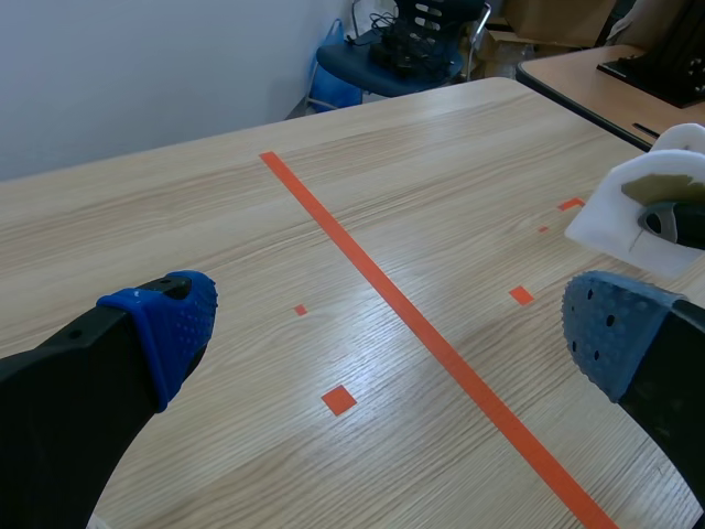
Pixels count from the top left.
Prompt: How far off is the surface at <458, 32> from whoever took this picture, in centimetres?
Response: about 160.5 centimetres

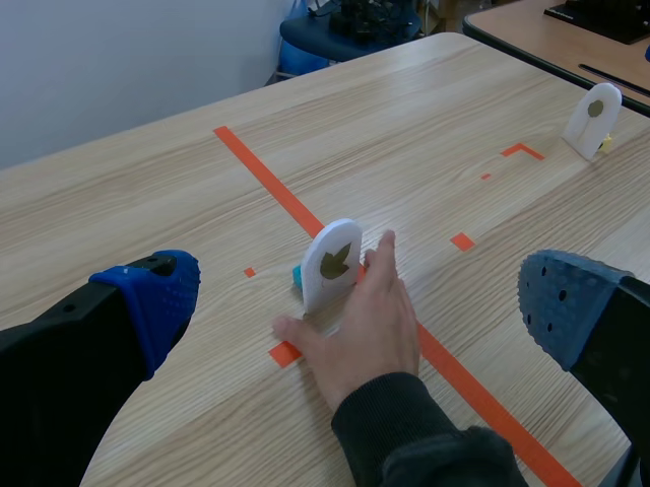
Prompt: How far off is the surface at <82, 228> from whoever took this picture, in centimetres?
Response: about 40.5 centimetres

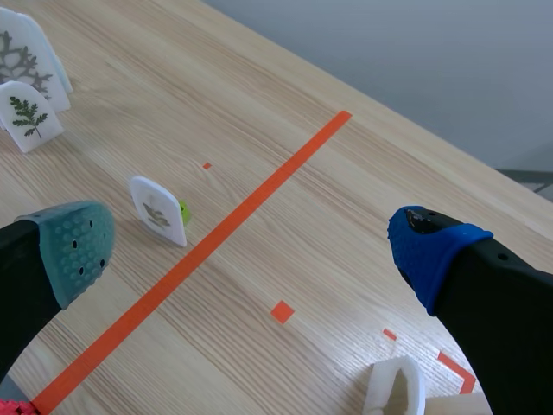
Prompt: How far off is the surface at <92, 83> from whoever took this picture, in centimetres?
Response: about 51.1 centimetres

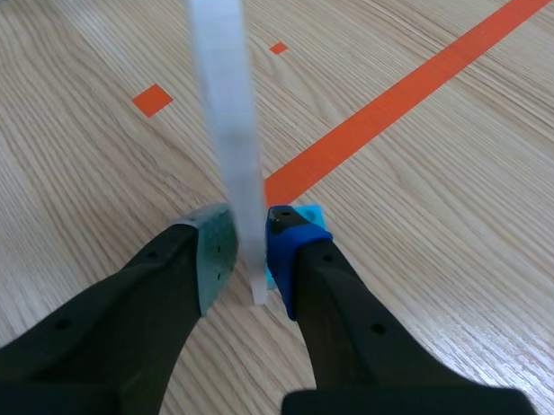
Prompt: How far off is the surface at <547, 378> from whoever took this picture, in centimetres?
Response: about 14.6 centimetres

